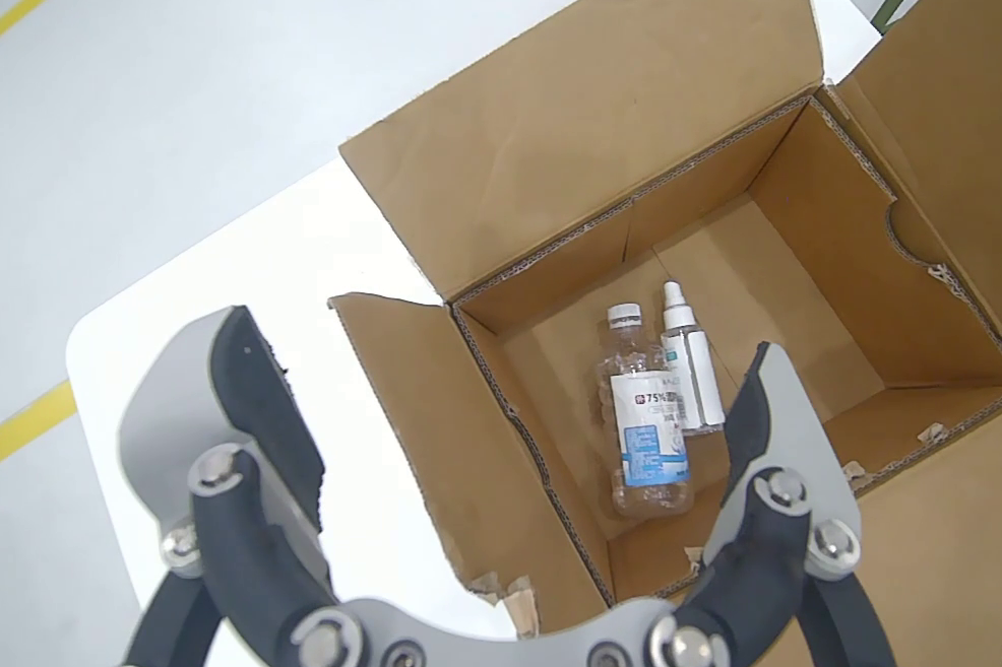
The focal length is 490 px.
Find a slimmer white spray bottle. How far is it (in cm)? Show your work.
Position in the image: (684, 339)
Endpoints: (671, 282), (706, 433)
Apparent size = sqrt((706 - 671)**2 + (433 - 282)**2) = 155 px
Physical size ~ 13.9 cm
Distance from the camera = focal length * physical size / apparent size = 490 * 13.9 / 155 = 43.9 cm
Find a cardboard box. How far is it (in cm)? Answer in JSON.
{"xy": [946, 227], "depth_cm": 28.7}
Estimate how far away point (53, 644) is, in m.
1.17
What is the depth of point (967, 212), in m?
0.27
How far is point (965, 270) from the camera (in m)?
0.29
